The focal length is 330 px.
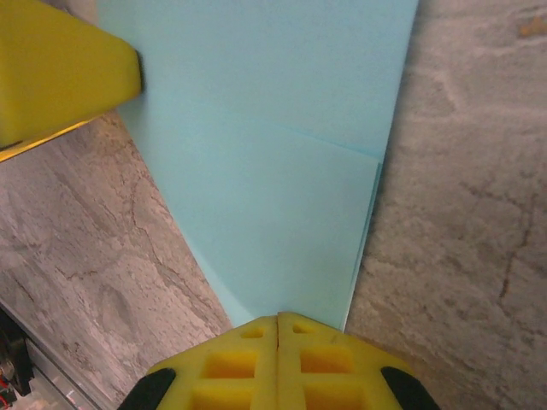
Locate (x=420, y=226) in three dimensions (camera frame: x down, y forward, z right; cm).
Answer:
(0.4, 6.6, 2.9)

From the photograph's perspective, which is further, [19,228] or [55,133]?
[19,228]

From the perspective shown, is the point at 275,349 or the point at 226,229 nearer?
the point at 275,349

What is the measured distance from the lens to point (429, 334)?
0.071 metres

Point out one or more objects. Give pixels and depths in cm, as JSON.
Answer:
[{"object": "paper", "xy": [282, 171], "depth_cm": 7.9}]

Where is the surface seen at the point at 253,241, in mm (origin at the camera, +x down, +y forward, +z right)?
(10, 91, -6)

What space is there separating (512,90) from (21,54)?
9.6 cm

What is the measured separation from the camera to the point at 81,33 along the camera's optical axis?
0.269ft

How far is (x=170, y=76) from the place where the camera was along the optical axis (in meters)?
0.092

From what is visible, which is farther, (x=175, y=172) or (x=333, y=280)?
(x=175, y=172)

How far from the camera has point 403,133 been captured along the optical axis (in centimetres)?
6.3

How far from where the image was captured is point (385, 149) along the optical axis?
6.5cm

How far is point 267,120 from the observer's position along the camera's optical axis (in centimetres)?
7.8

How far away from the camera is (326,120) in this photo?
0.070m

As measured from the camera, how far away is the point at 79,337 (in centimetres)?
19.2

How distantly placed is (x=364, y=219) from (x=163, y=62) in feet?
0.227

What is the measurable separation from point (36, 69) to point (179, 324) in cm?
9.3
